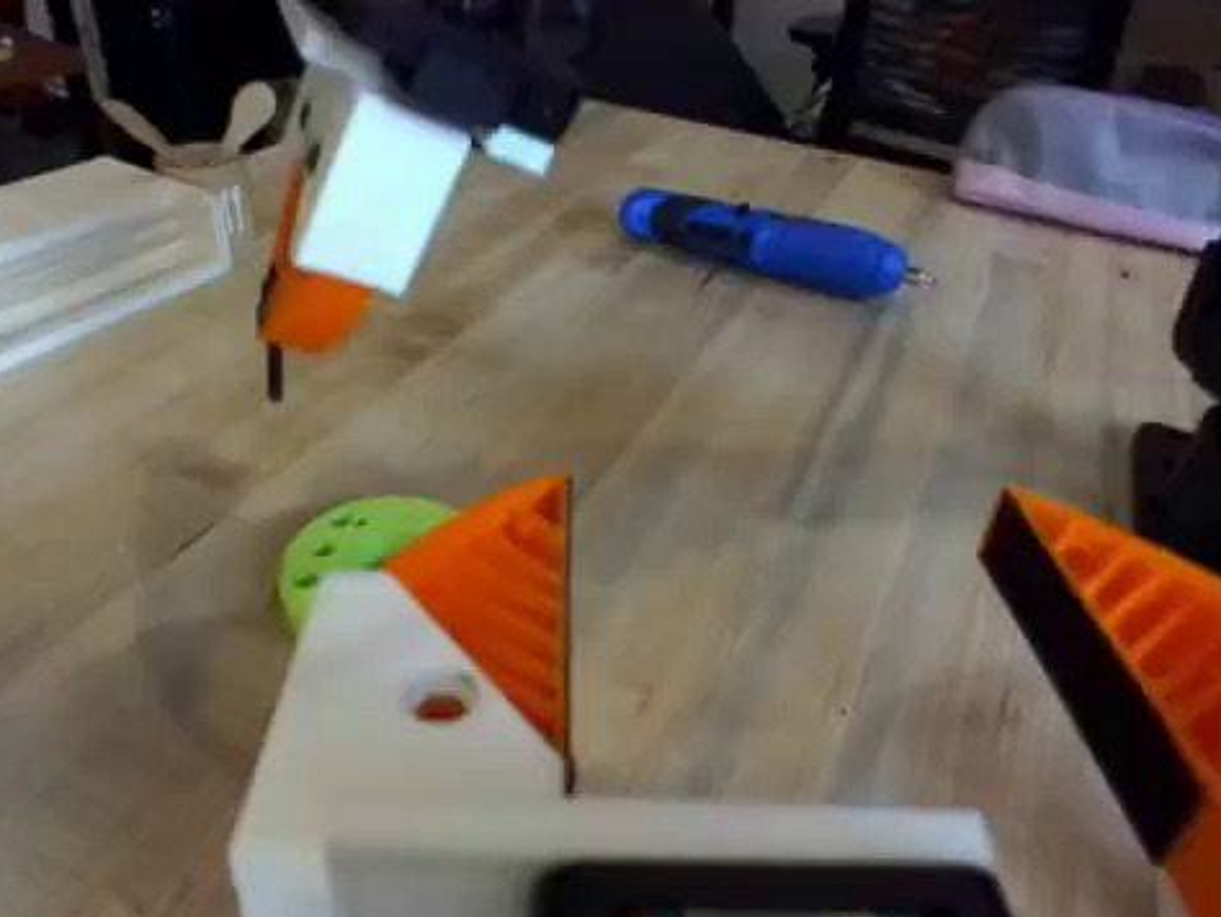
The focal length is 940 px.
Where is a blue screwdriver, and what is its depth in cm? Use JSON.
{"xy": [835, 258], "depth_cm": 65.1}
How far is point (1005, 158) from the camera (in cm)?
80.2
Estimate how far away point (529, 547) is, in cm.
14.3
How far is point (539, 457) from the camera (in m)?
0.49
